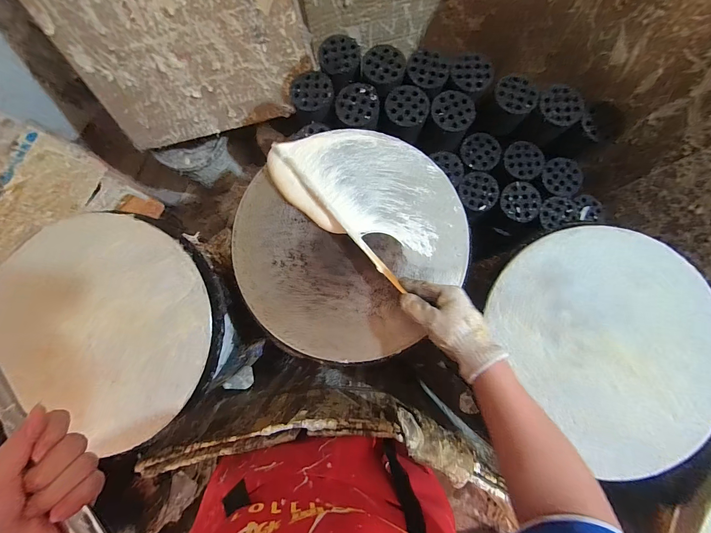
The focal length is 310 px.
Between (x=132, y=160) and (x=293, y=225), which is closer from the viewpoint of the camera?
(x=293, y=225)

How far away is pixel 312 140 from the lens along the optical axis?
1.730 feet

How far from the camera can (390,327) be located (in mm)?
488

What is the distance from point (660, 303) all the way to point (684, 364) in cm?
9.8

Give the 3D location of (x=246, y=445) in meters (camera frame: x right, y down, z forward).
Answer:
(-0.200, 0.328, 0.564)

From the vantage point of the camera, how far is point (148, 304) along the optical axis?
496 millimetres

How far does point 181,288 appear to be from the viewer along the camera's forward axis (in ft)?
1.641

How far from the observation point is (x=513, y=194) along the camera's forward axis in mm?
762

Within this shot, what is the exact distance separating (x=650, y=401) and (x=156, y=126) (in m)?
1.324

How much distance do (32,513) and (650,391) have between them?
2.439 ft

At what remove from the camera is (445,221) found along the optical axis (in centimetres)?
50.9

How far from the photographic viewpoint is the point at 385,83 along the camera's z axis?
2.297 ft

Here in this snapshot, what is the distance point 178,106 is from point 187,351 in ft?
2.535

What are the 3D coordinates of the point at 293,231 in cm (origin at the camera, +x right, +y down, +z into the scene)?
(-10.1, -5.7, 50.3)

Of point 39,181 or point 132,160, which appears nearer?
point 39,181

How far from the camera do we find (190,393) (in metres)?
0.489

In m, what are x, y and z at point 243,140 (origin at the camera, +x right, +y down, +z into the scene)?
(-0.445, -0.504, 1.226)

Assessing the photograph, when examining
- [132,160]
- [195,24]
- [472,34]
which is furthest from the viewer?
[132,160]

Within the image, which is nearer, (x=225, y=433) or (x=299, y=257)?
(x=299, y=257)

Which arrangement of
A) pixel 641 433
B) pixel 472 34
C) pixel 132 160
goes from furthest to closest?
pixel 132 160, pixel 472 34, pixel 641 433

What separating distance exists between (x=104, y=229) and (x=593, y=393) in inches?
32.49

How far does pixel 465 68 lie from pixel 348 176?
447 millimetres

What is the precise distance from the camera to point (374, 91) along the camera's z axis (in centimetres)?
69.9
